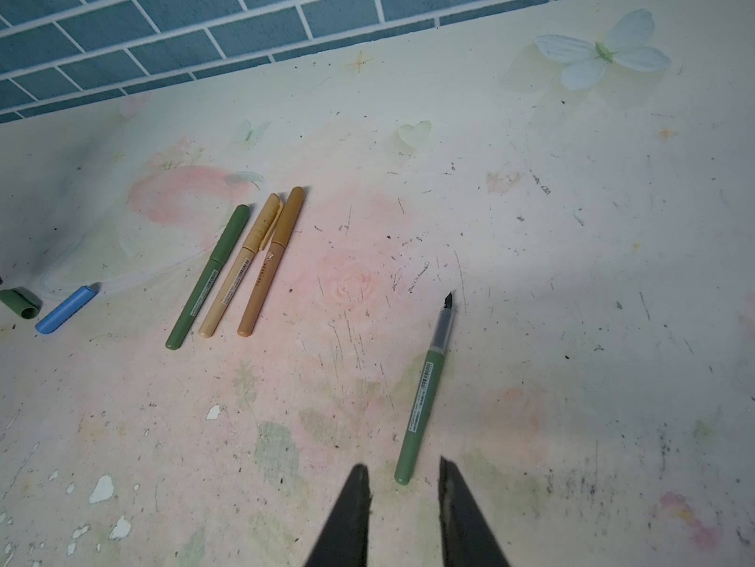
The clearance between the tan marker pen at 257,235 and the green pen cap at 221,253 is 0.017 m.
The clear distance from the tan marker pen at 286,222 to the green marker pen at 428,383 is 0.148 m.
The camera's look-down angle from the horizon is 60 degrees.
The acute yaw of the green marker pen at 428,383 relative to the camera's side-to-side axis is 70 degrees.
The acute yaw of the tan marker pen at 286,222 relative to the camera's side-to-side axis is 74 degrees.
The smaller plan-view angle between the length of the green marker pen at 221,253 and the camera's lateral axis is 69 degrees.
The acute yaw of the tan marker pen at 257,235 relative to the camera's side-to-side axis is 66 degrees.
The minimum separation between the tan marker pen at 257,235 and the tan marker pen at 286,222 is 0.010 m.
